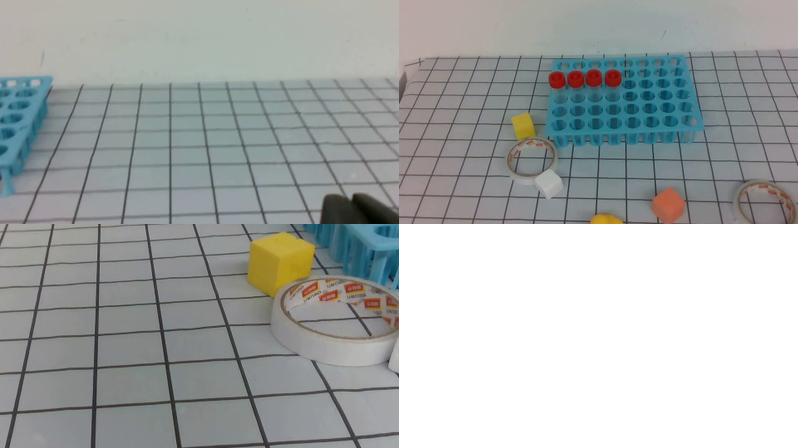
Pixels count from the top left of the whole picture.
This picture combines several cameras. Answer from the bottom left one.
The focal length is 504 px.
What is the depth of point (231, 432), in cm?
29.9
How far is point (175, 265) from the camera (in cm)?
47.3
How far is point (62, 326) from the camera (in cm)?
39.5
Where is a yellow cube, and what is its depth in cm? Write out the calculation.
Location: (282, 263)
Opposite edges: (249, 261), (311, 268)
Size in pixels = √((311 − 249)² + (268 − 261)²) = 62 px
Physical size ≈ 5.0 cm
Depth = focal length × physical size / size in pixels = 504 × 5.0 / 62 = 40.6 cm
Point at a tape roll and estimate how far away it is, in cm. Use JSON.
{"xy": [337, 318], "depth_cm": 39.1}
